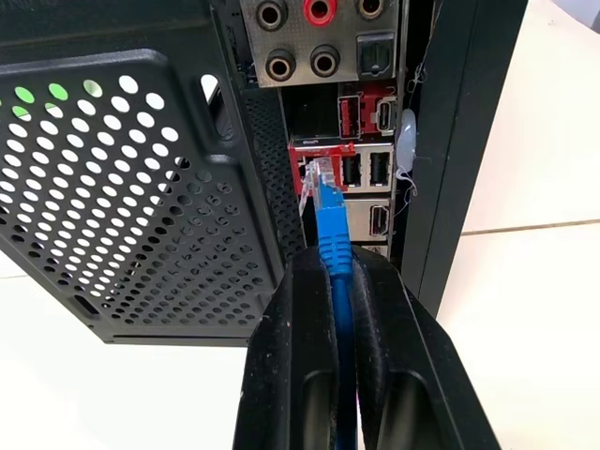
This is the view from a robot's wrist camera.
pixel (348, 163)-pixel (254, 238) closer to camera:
pixel (348, 163)
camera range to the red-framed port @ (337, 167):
12.5 centimeters
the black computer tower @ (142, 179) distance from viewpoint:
12.5 centimeters
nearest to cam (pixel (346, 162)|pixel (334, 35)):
pixel (334, 35)
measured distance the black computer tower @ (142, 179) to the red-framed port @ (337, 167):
6.6 centimeters
